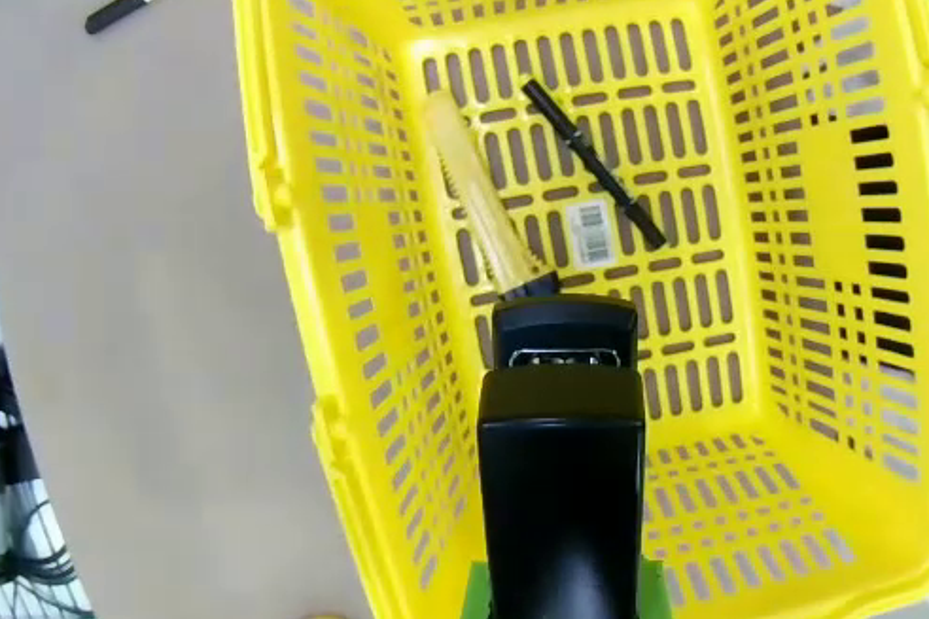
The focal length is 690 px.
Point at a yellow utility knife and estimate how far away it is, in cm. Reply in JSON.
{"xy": [475, 209], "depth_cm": 32.3}
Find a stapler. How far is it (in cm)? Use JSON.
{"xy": [559, 544], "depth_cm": 12.0}
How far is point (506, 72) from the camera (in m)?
0.325
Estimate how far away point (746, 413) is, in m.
0.359
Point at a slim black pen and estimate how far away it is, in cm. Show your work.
Pixel: (593, 161)
Edge pixels: (527, 81), (662, 245)
Size in pixels = sqrt((662 - 527)^2 + (245 - 81)^2) = 212 px
Physical size: about 10.6 cm
Depth = focal length * physical size / size in pixels = 690 * 10.6 / 212 = 34.5 cm
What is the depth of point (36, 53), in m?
0.315
